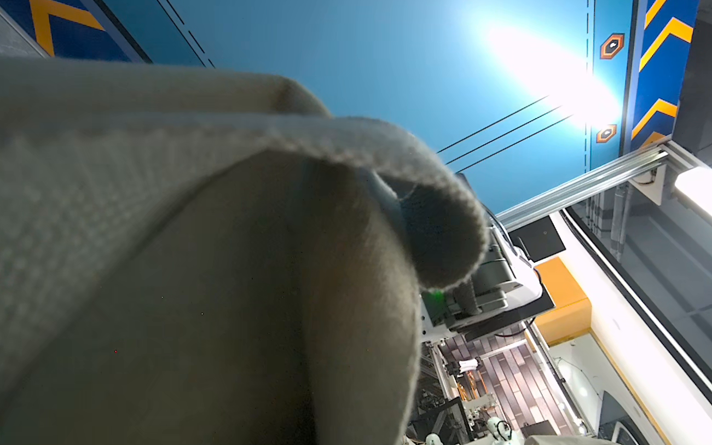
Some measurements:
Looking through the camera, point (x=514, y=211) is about 0.90 m away.
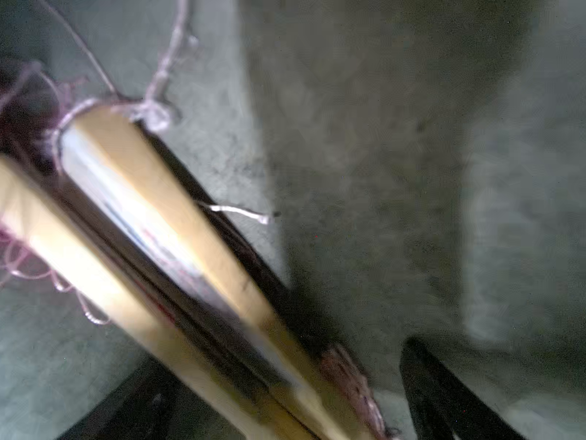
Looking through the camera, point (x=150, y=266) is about 0.08 m away.
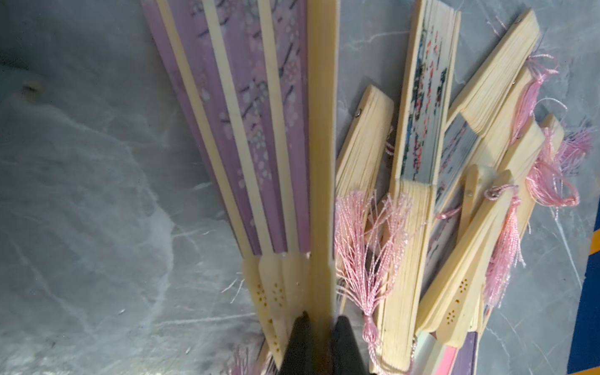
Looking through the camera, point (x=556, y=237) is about 0.24 m away.
